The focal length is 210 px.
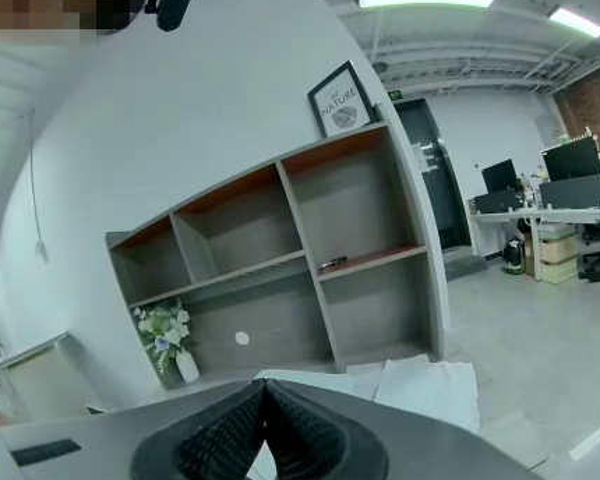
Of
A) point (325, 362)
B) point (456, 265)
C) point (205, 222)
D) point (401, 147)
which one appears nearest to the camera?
point (401, 147)

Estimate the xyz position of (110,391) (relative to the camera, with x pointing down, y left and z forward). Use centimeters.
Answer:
(88.5, 114.1, 75.4)

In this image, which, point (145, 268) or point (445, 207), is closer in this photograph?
point (145, 268)

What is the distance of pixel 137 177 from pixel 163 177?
0.141 meters

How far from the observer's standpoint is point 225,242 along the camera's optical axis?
0.620 m

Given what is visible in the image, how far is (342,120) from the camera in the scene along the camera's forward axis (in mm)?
510

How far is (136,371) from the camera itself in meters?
0.706

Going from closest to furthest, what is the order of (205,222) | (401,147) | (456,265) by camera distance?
(401,147) < (205,222) < (456,265)

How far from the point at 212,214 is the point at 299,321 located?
426 mm

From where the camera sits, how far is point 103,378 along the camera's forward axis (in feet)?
2.475

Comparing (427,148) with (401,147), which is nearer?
(401,147)

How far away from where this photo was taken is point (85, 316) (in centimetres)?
74.4

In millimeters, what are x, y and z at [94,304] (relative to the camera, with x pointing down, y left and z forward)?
(287, 1033, 728)

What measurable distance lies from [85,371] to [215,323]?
1253 mm

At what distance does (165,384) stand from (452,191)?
3.911m

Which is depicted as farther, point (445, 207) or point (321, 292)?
point (445, 207)

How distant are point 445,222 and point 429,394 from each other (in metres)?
3.317

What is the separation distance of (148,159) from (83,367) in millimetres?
1424

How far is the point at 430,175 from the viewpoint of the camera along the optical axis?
9.763ft

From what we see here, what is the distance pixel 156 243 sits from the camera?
0.649 metres

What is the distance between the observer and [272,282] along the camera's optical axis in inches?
23.76

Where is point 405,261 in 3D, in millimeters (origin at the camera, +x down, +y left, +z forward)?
(52, -289, 554)

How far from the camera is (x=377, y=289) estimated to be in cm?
56.6
